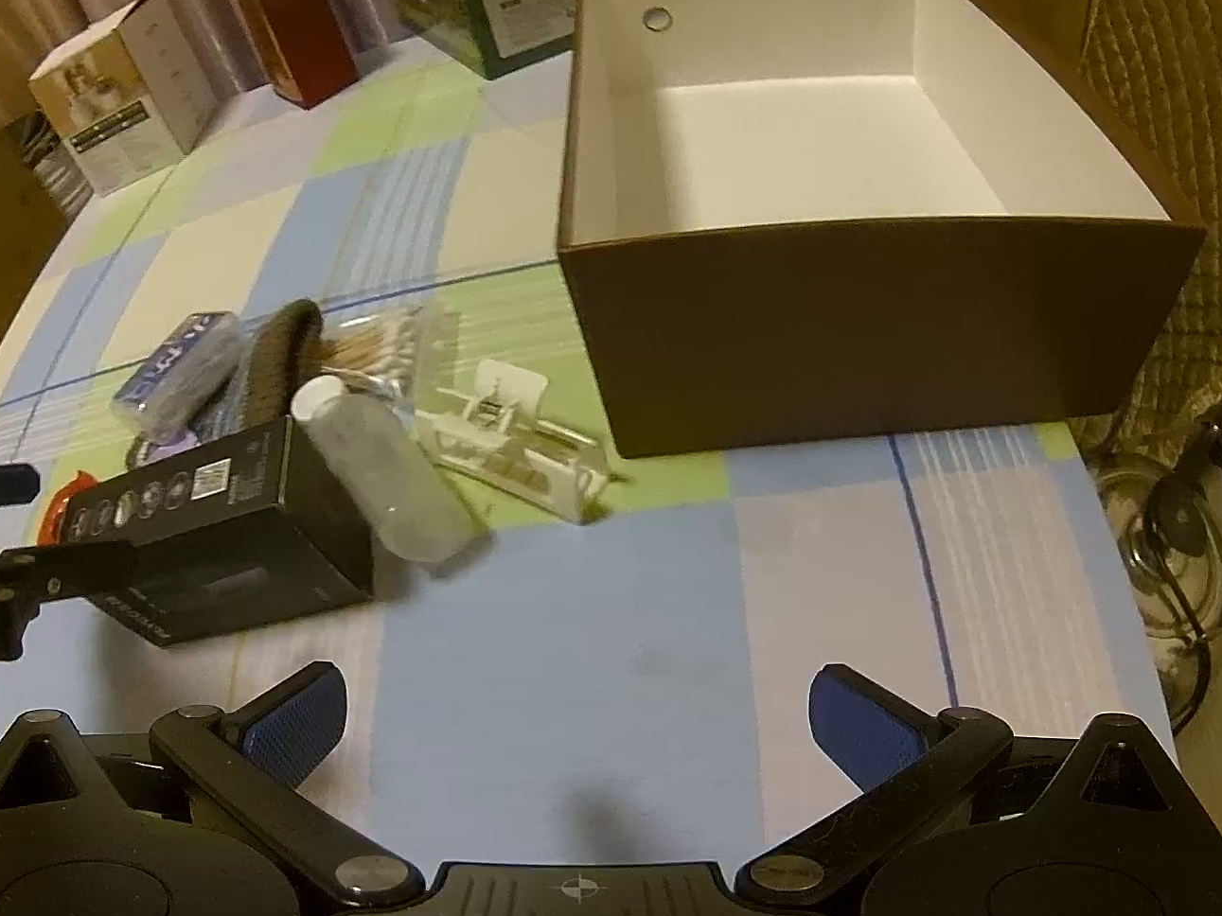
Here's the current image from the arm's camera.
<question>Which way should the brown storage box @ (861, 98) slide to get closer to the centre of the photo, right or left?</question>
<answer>left</answer>
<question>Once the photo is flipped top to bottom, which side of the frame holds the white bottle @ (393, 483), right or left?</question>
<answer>left</answer>
